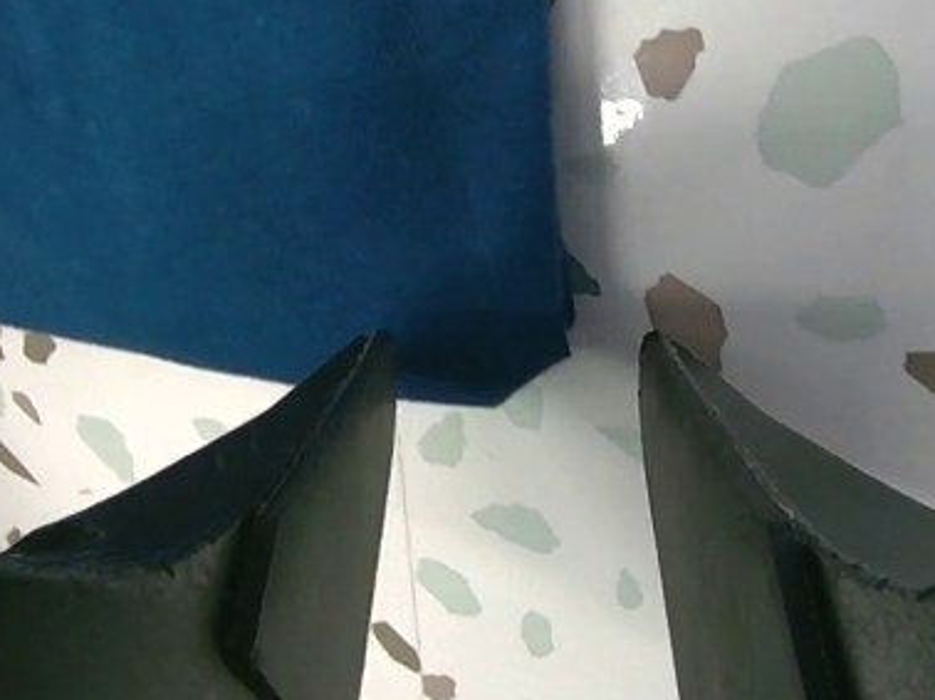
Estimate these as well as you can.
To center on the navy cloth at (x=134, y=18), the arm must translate left.
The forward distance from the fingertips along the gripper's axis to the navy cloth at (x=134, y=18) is 6.0 centimeters.
